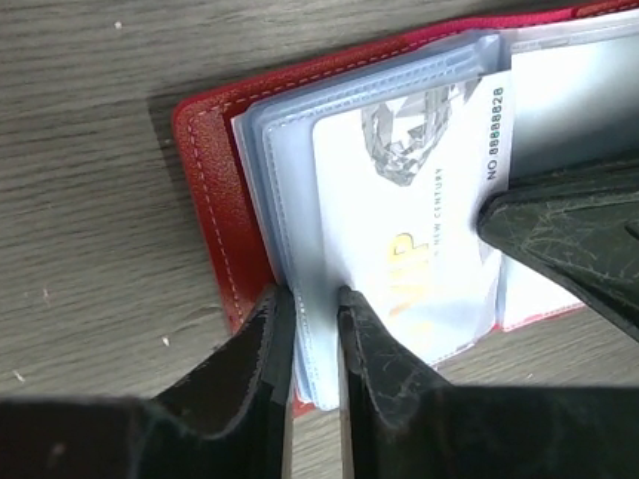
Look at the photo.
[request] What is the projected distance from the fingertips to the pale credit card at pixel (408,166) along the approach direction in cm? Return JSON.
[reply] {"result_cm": 2.0}
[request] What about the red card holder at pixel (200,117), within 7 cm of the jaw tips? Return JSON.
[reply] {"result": true}
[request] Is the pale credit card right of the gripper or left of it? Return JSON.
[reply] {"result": "right"}
